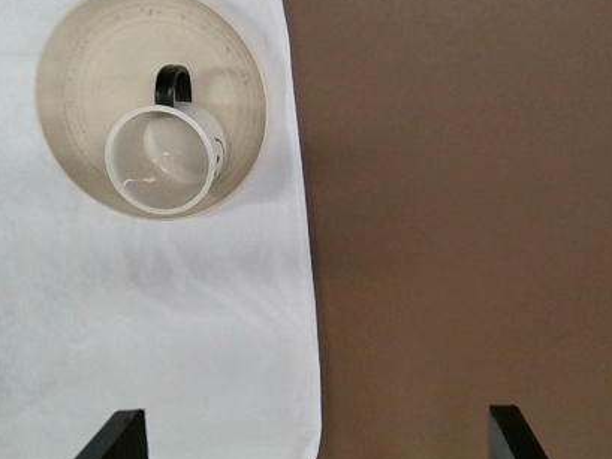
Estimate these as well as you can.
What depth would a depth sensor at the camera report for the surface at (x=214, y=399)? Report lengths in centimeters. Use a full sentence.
The photo places the surface at (x=214, y=399) at a depth of 68.5 centimeters.
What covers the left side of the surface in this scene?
A white cloth
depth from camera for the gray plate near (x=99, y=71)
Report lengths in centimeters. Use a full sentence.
Seen from the camera, the gray plate near (x=99, y=71) lies at a depth of 58.5 centimeters.
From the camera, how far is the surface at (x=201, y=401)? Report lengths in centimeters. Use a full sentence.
The photo places the surface at (x=201, y=401) at a depth of 68.7 centimeters.
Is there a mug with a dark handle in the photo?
Yes, there is
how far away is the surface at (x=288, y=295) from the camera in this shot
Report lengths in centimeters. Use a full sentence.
The camera is separated from the surface at (x=288, y=295) by 63.7 centimeters.
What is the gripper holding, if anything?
Nothing
